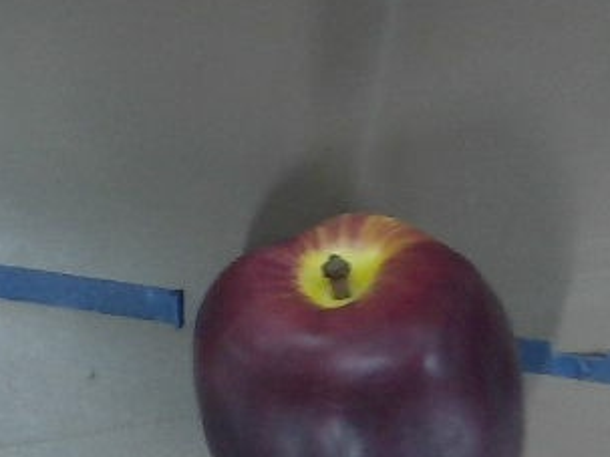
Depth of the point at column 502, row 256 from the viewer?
The point at column 502, row 256 has a depth from the camera of 251 millimetres.
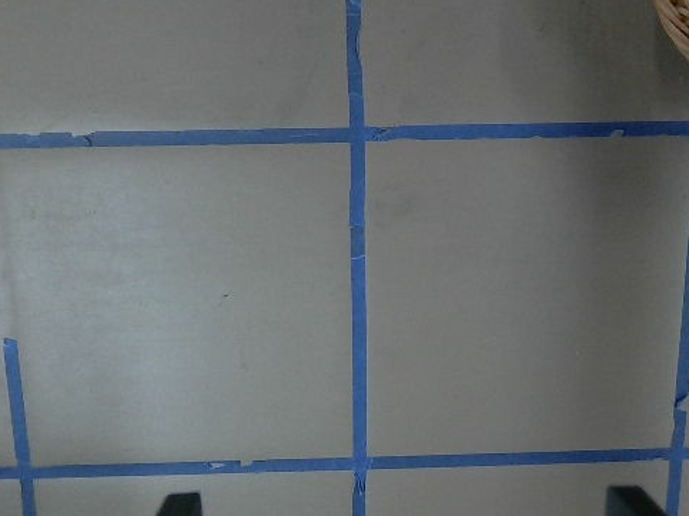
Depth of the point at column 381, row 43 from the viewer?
The point at column 381, row 43 has a depth from the camera of 430 millimetres.
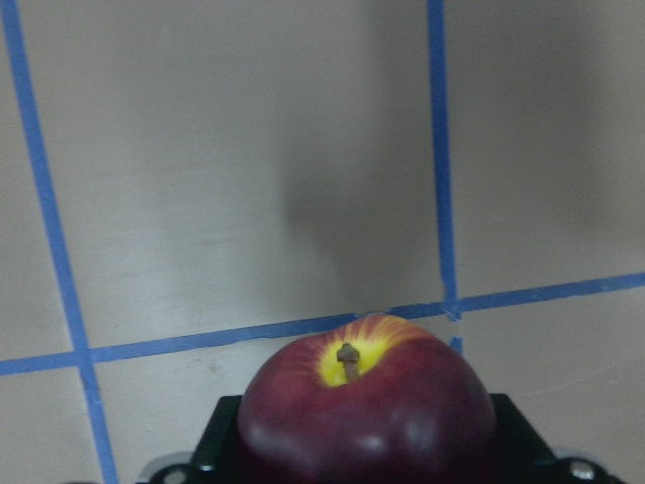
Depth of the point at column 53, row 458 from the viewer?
The point at column 53, row 458 has a depth from the camera of 327 millimetres.
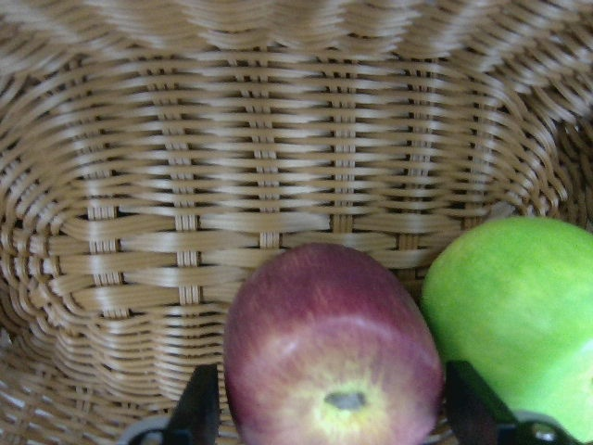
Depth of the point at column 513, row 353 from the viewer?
The point at column 513, row 353 has a depth from the camera of 132 millimetres.
